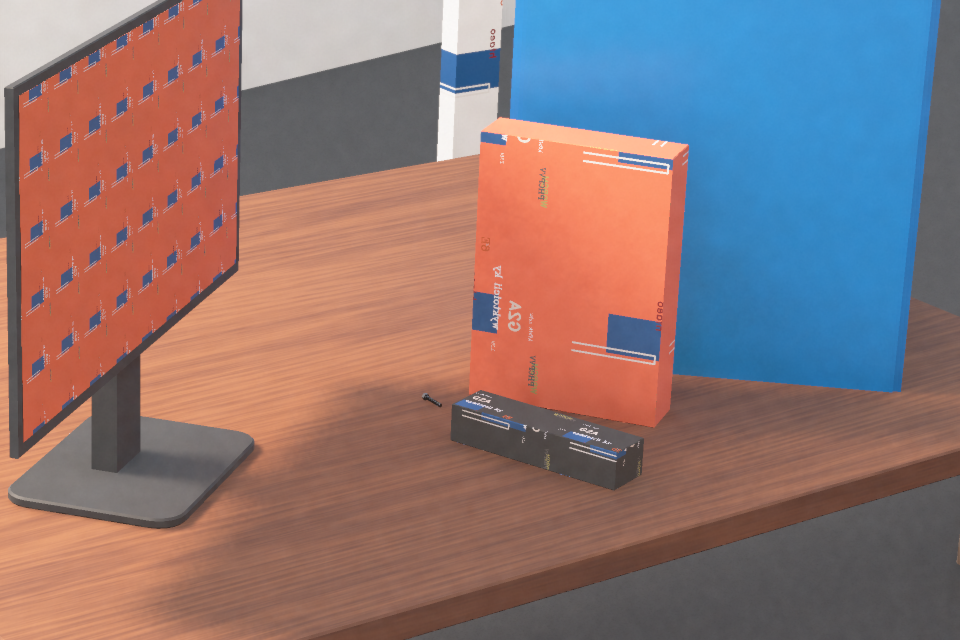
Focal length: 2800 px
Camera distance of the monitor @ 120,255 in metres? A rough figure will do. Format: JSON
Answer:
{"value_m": 2.5}
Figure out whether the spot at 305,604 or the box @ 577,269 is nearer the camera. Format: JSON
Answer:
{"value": "spot at 305,604"}
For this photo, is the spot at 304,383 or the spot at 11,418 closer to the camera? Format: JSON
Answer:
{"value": "spot at 11,418"}
